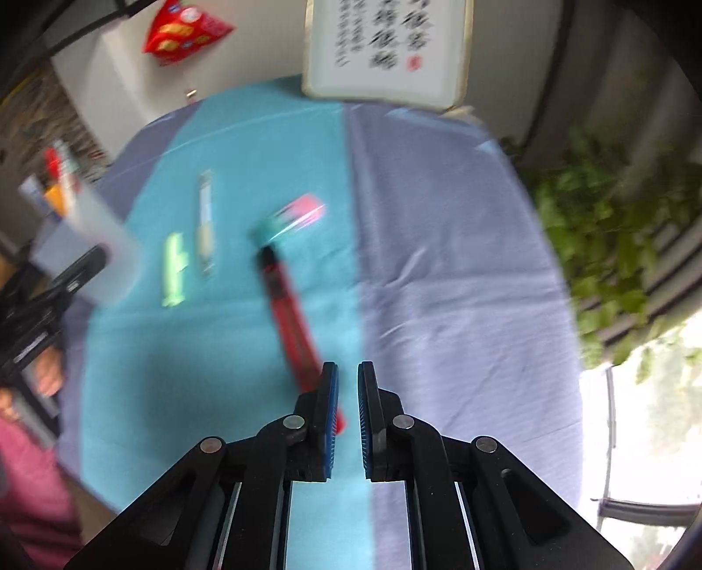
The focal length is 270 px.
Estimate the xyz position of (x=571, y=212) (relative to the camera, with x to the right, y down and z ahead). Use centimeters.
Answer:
(36.4, -14.3, 31.4)

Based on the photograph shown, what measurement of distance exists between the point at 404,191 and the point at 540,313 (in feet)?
0.430

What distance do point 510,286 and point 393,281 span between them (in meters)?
0.078

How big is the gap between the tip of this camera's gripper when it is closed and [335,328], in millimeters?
30

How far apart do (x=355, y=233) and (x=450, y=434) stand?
137 mm

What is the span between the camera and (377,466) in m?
0.067

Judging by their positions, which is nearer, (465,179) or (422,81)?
(465,179)

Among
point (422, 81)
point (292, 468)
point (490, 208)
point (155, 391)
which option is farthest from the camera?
point (422, 81)

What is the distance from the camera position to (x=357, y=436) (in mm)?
126

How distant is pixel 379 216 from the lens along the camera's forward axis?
0.182 m

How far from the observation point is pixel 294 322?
0.504ft

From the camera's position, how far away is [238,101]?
0.307 metres

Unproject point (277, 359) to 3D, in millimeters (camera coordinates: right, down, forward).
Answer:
(-40, 34, 146)

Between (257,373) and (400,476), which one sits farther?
(257,373)

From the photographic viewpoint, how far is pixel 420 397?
0.431ft

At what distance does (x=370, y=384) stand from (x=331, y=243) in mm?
105

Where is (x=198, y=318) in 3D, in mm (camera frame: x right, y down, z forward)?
(-100, 13, 160)

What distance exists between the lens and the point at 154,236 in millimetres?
200

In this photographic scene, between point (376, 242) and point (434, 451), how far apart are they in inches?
5.32

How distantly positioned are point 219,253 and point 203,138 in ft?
0.699

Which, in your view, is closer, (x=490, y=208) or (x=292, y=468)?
(x=292, y=468)

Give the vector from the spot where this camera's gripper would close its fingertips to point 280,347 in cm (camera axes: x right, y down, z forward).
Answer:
(-4.0, -0.9, 1.9)

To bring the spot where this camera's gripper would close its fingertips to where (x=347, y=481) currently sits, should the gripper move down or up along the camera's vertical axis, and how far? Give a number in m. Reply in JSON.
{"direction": "down", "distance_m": 0.057}

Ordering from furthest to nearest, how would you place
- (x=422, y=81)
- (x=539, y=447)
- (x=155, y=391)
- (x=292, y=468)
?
1. (x=422, y=81)
2. (x=155, y=391)
3. (x=539, y=447)
4. (x=292, y=468)

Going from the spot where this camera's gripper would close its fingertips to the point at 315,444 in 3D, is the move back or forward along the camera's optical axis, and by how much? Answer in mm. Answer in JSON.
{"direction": "back", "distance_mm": 57}

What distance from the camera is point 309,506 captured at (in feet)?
0.362

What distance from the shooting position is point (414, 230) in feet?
0.575
